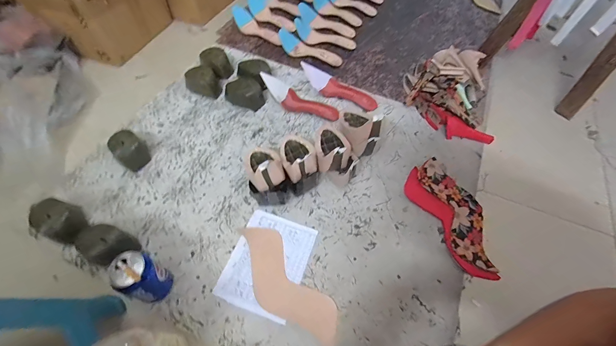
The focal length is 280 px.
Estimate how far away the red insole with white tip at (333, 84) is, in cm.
82.0
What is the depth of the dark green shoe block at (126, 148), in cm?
67.5
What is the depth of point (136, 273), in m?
0.46
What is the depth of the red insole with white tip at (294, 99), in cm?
78.6
